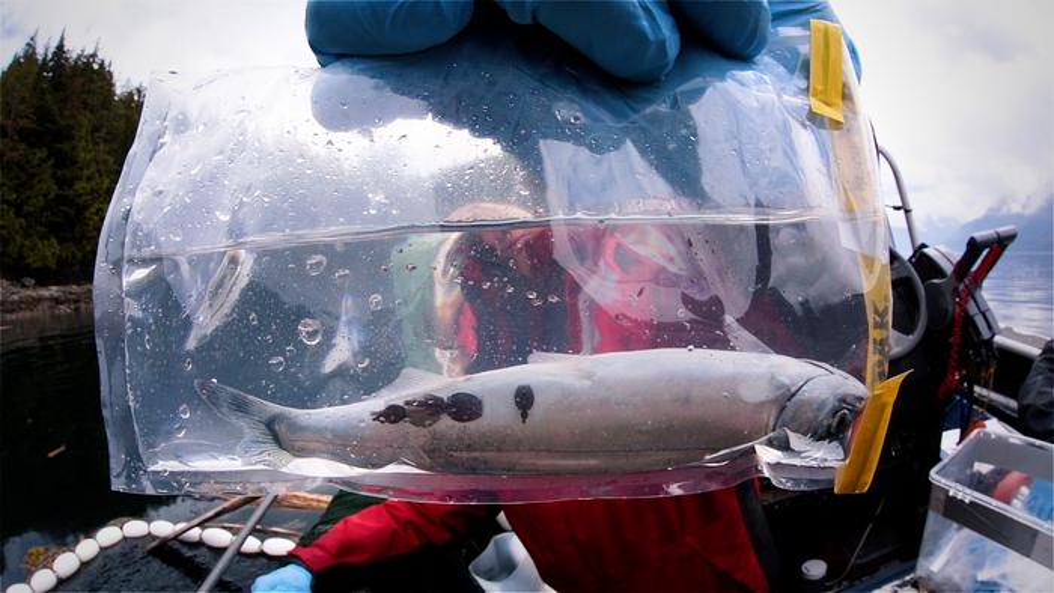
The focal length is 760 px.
Question: Sanity check: how long is the yellow label at (868, 438) really?
Answer: 2.8 centimeters

Question: Longest side of the clear plastic bag at (493, 276) — how long?
a. 7.2 centimeters b. 15.9 centimeters c. 34.9 centimeters
Answer: b

Question: Checking: how far is the clear plastic bag at (493, 276) from the yellow label at (868, 438)?
a. 4.4 centimeters b. 8.7 centimeters
Answer: b

